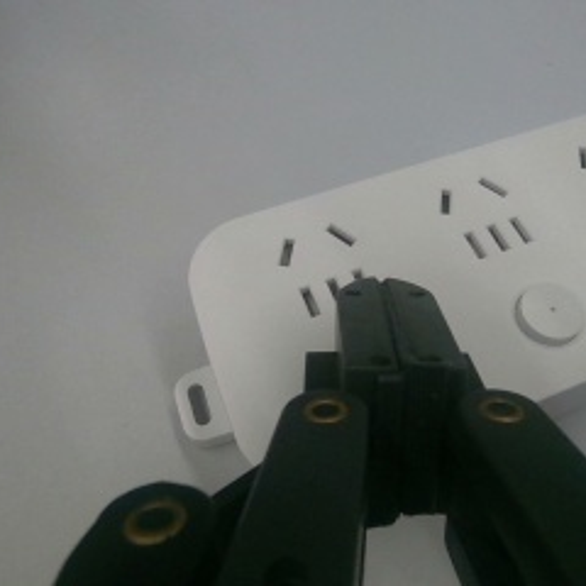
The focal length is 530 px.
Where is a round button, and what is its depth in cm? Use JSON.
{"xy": [550, 311], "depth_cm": 11.6}
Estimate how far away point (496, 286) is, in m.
0.121
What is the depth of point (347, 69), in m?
0.202
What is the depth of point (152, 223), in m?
0.165
